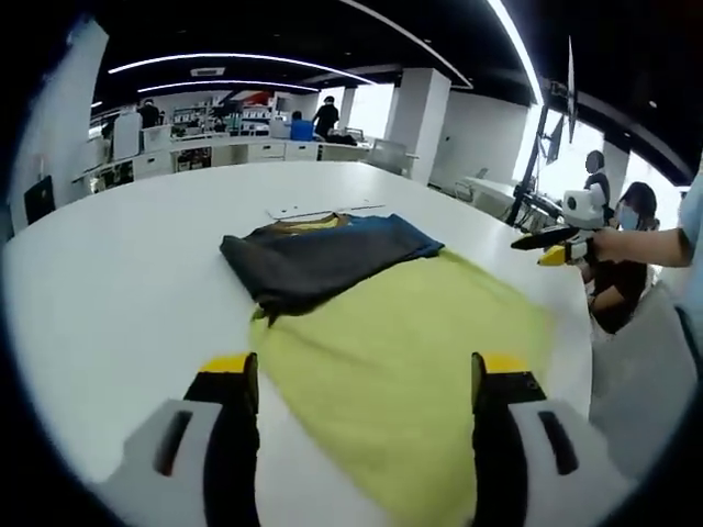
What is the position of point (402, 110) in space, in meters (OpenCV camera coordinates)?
(0.784, -2.872, 3.773)

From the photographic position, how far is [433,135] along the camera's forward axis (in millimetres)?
3899

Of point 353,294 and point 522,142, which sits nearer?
point 353,294

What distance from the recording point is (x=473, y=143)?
3961 mm

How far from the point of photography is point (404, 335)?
22.4 cm

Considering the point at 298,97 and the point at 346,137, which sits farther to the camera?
the point at 298,97

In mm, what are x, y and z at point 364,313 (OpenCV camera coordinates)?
(2, 59, 243)

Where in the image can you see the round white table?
(121, 275)

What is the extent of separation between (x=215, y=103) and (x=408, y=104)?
4.890m

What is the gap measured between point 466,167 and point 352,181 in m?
4.455

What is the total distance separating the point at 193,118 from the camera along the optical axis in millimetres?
3926

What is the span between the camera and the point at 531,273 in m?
0.408

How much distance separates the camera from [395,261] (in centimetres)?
34.3

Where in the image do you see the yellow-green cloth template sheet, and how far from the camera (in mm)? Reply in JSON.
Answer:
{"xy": [406, 351], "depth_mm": 206}

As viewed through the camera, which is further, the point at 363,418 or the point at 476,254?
the point at 476,254

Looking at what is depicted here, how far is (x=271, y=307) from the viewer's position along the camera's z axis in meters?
0.220

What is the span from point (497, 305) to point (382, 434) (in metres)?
0.247

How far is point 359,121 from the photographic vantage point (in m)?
5.338

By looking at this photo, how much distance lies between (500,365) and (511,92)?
5.173 m
